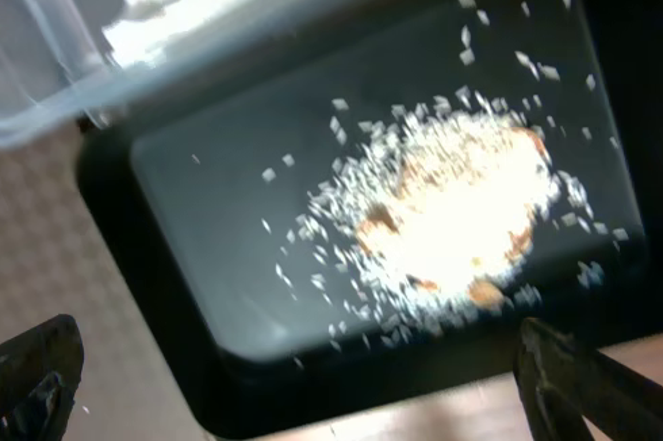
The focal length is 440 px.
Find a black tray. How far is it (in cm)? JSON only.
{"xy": [180, 209], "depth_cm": 25.9}
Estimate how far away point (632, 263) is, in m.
0.23
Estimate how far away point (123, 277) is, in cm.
22.8
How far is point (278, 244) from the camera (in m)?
0.26
